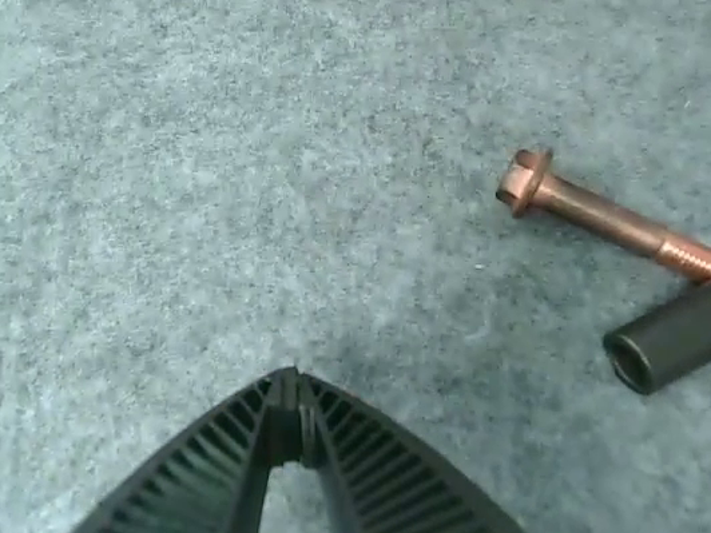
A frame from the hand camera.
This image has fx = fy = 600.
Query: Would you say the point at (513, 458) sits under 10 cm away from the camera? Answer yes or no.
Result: no
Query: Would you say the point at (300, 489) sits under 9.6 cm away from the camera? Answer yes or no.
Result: no
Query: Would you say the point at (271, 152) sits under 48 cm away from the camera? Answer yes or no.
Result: yes
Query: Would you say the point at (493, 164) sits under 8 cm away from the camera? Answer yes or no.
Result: no
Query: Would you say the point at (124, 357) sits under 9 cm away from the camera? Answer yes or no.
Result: no
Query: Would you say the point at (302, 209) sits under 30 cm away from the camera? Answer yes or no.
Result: yes
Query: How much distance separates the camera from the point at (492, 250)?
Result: 17.6 cm
